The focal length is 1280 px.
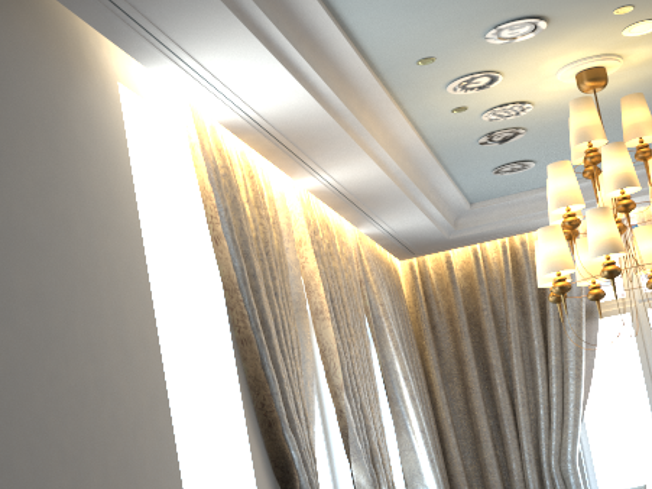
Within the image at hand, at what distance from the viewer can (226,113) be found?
8549mm

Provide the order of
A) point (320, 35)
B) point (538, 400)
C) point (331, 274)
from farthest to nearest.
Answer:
1. point (538, 400)
2. point (331, 274)
3. point (320, 35)

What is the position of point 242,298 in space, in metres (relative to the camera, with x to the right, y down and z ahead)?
(-0.56, 0.37, 8.62)

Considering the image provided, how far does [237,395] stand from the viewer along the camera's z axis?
8.56 metres

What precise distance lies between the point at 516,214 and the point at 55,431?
8908mm

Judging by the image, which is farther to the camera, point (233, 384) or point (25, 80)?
point (233, 384)

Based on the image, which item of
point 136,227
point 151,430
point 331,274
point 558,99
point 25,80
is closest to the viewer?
point 25,80

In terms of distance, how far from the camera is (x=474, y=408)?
14.4 meters

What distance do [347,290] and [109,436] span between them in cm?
568

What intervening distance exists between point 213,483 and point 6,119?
3.39 m

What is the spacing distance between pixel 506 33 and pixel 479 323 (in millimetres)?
6500

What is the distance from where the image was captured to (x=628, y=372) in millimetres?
20826

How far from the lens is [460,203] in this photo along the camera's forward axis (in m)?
13.5

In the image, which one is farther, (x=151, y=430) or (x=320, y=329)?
(x=320, y=329)

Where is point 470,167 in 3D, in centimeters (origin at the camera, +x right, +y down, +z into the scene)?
(137, -73, 1225)

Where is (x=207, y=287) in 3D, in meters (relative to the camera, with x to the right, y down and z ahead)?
(-0.81, 0.29, 8.73)

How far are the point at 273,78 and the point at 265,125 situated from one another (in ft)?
3.01

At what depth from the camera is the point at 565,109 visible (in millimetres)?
10891

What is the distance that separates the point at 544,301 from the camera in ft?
48.2

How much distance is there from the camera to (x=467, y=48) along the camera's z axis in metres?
8.95

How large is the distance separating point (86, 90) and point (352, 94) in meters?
2.60

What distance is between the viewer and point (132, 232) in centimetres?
727
